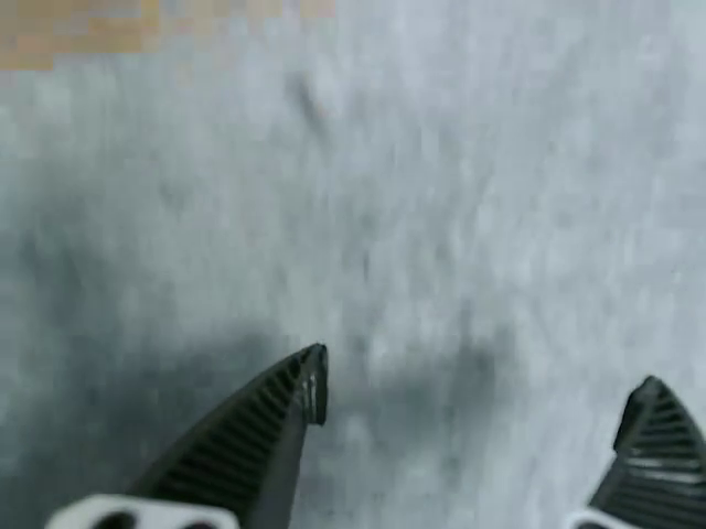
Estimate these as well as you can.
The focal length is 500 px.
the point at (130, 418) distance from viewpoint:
145 millimeters
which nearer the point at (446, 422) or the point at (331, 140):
the point at (446, 422)
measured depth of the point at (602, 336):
153 millimeters
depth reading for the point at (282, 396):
104 millimeters
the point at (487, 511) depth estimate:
138 millimeters
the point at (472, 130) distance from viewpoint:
178 millimeters
